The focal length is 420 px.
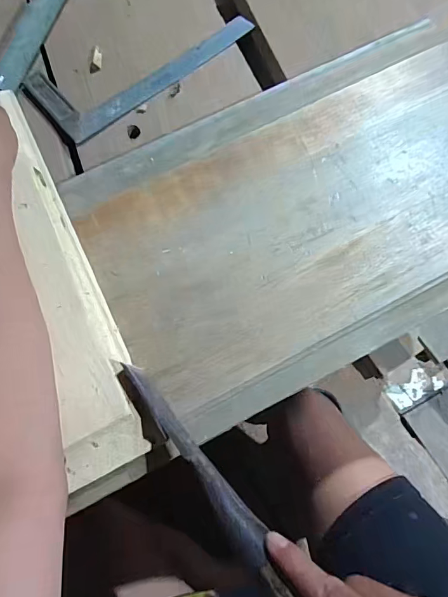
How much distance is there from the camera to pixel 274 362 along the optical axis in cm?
33.0

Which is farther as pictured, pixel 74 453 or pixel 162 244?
pixel 162 244

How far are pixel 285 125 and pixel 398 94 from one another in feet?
0.386

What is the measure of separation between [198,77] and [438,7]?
29.4 centimetres

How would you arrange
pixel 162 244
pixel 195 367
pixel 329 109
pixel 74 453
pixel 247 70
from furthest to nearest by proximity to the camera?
pixel 247 70 > pixel 329 109 > pixel 162 244 > pixel 195 367 > pixel 74 453

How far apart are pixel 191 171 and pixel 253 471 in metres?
0.336

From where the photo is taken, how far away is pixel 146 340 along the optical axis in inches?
13.19

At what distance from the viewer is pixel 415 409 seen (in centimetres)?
99.0

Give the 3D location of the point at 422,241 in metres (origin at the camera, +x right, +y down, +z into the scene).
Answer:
(0.170, -0.049, 0.357)

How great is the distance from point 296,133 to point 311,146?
2.0 cm

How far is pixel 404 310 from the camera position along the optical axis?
1.124ft

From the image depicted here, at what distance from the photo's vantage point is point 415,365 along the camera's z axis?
3.327ft

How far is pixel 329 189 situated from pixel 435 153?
0.108m

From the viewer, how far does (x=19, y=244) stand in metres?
0.328

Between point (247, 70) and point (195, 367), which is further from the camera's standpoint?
point (247, 70)

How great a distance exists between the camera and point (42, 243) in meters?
0.339

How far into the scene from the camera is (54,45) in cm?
48.7

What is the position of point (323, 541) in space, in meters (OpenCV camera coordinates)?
(0.103, 0.252, 0.432)

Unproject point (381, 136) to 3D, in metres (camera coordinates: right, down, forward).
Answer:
(0.149, -0.154, 0.396)

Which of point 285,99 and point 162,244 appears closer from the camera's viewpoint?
point 162,244

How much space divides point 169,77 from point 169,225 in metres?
0.207

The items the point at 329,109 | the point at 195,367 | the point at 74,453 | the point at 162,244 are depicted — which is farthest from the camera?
the point at 329,109

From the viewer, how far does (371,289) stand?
34.5 cm
